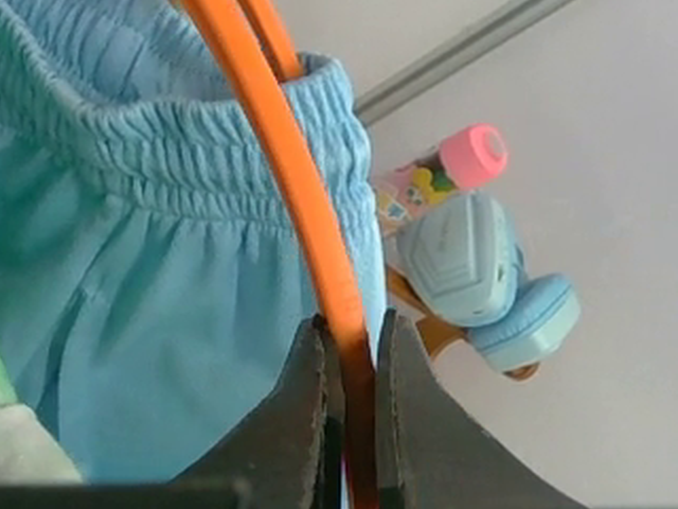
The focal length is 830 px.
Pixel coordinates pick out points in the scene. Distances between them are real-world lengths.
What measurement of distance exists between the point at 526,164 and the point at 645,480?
14.11 inches

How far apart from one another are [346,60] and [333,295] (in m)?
0.762

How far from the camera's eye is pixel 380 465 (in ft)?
0.277

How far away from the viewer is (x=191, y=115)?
0.209 m

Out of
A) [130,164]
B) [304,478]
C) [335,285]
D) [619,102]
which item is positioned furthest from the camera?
[619,102]

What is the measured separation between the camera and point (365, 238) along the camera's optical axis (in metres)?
0.232

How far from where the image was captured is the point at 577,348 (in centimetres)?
89.2

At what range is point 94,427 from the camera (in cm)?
28.4

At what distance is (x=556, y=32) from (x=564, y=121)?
0.096m

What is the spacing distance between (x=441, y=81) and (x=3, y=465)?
2.720 ft

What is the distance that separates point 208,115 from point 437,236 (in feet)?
1.509

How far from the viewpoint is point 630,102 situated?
0.845m

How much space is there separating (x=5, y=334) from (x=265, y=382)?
0.267 feet

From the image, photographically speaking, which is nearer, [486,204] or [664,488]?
[486,204]

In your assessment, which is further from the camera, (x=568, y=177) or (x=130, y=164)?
(x=568, y=177)

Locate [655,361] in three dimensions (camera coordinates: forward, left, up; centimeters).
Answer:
(85.3, -33.0, -11.1)

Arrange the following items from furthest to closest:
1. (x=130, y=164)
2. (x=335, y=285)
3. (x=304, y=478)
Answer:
1. (x=130, y=164)
2. (x=335, y=285)
3. (x=304, y=478)

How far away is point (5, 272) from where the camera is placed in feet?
0.841

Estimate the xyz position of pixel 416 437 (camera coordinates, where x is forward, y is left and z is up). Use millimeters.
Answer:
(89, -8, -20)

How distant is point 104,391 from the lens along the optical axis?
0.276 metres

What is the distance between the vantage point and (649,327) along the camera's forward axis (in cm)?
85.4

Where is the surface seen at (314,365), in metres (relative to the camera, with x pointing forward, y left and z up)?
(0.114, 0.003, -0.015)

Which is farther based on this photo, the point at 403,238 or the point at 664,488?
the point at 664,488
